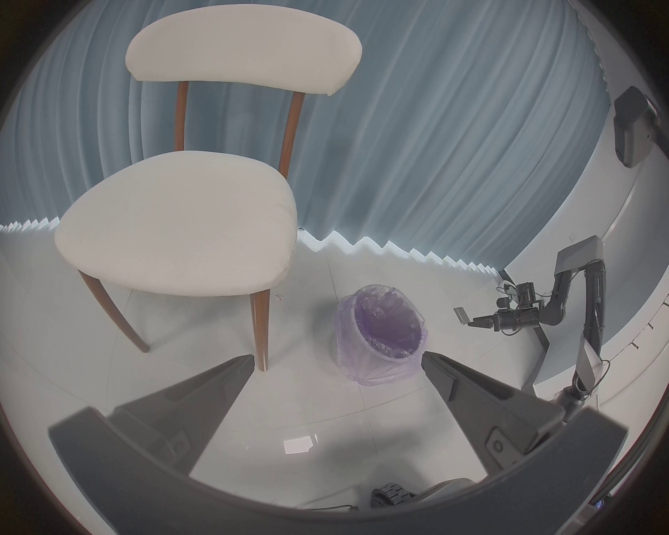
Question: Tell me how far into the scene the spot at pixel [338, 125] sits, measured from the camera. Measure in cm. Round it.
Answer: 56 cm

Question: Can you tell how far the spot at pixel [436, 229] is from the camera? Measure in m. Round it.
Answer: 1.06 m

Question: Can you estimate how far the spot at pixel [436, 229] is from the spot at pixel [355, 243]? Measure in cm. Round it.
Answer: 56 cm

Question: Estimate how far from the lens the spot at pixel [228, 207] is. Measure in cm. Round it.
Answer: 22 cm

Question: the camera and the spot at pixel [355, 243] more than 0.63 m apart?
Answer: yes

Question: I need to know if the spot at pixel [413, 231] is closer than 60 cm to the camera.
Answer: no

